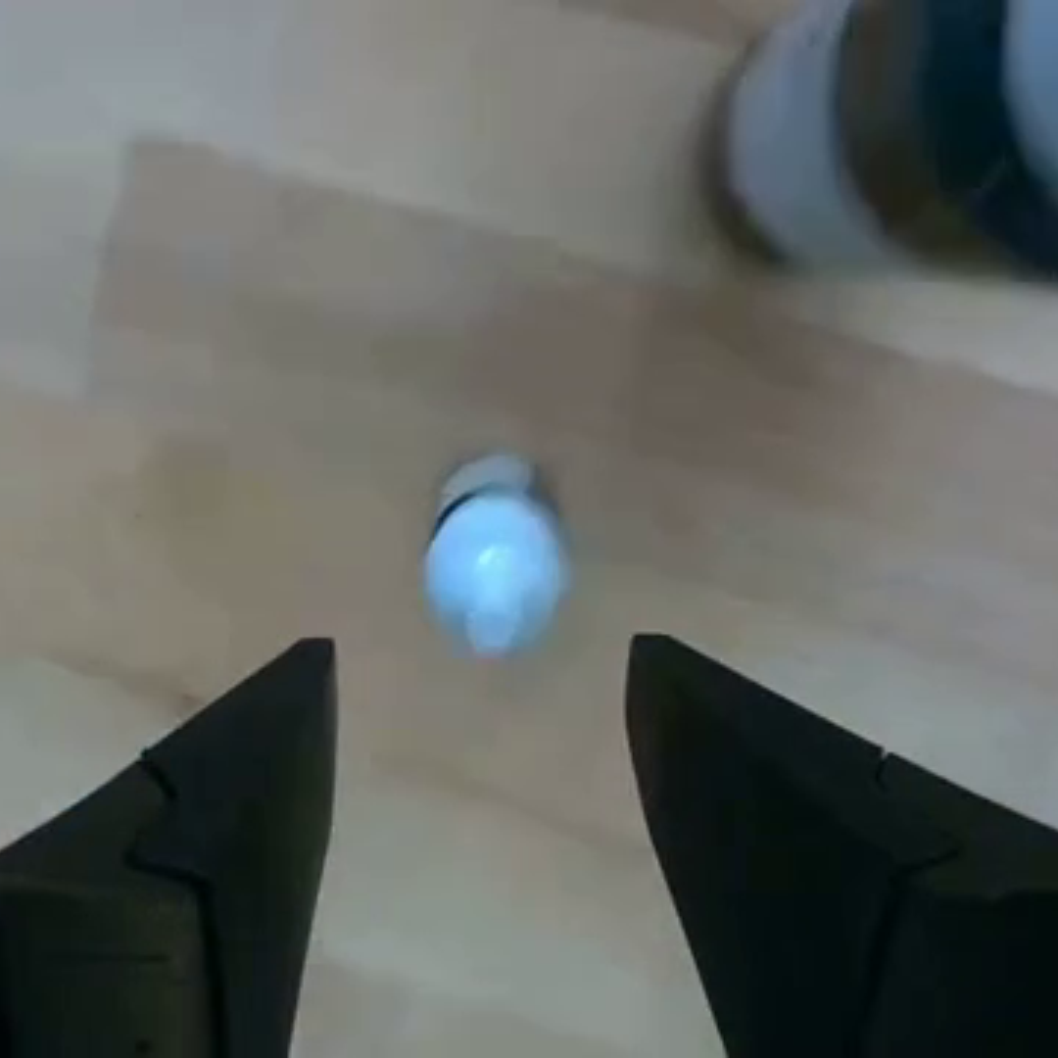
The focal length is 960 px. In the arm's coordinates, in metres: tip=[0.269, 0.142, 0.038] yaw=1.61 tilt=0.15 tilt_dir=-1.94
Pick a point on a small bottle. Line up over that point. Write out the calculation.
Small bottle: pixel (498, 556)
Going straight down, the gripper lands at: (510, 663)
Error right in the picture ≈ -0.001 m
Error up in the picture ≈ 0.013 m
Picture right, in the arm's axes = (cos(yaw), sin(yaw)) = (cos(1.61), sin(1.61)) = (-0.039, 0.999)
Picture up, in the arm's axes = (-sin(yaw), cos(yaw)) = (-0.999, -0.039)
Move = error right * picture right + error up * picture up = -0.001 * (-0.039, 0.999) + 0.013 * (-0.999, -0.039) = (-0.013, -0.002) m
New position = tip + move = (0.269, 0.142) + (-0.013, -0.002) = (0.256, 0.140) m
Length of the move = sqrt((-0.013)^2 + (-0.002)^2) = 0.013 m
Lined up already (within 0.02 m)? 0.013 < 0.02, so yes
